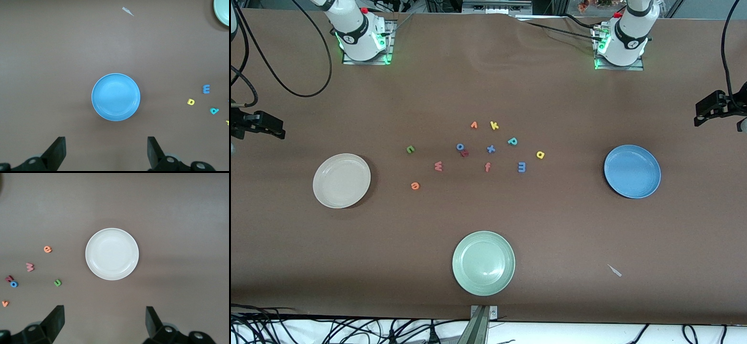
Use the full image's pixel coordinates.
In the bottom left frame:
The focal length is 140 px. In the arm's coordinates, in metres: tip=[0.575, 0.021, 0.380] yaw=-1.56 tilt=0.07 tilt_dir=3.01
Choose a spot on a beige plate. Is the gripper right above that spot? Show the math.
Beige plate: at (112, 254)
Going straight down, the gripper lands at: (112, 256)
Offset right in the image ≈ -0.001 m
Offset up in the image ≈ 0.007 m
Image right, in the arm's axes = (cos(yaw), sin(yaw)) = (cos(-1.56), sin(-1.56)) = (0.011, -1.000)
Image up, in the arm's axes = (-sin(yaw), cos(yaw)) = (1.000, 0.011)
Move = offset right * image right + offset up * image up = -0.001 * (0.011, -1.000) + 0.007 * (1.000, 0.011) = (0.007, 0.001) m
New position = tip + move = (0.575, 0.021) + (0.007, 0.001) = (0.582, 0.022) m
Length of the move = sqrt(0.007^2 + 0.001^2) = 0.007 m
Lined up (within 0.02 m)? 0.007 < 0.02, so yes
